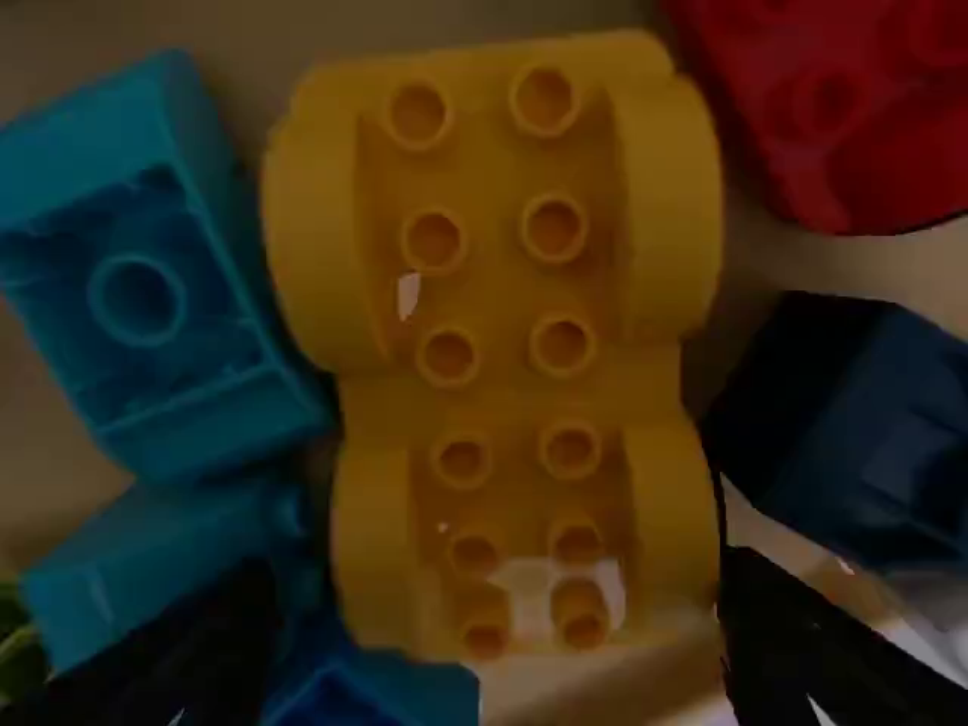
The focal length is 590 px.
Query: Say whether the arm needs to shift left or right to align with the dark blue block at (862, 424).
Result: Right, no doubt.
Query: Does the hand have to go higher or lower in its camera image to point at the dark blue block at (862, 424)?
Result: Move the hand up.
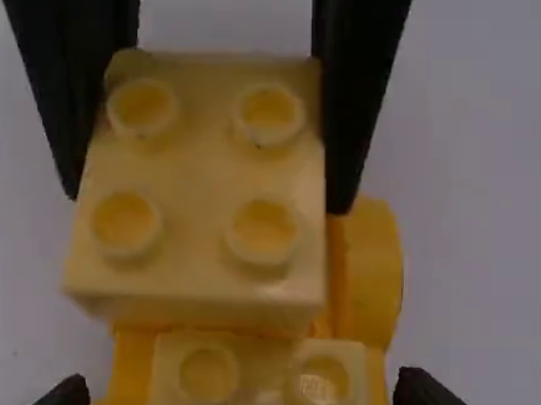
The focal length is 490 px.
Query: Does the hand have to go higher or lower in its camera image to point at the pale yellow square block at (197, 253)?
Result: Move the hand up.
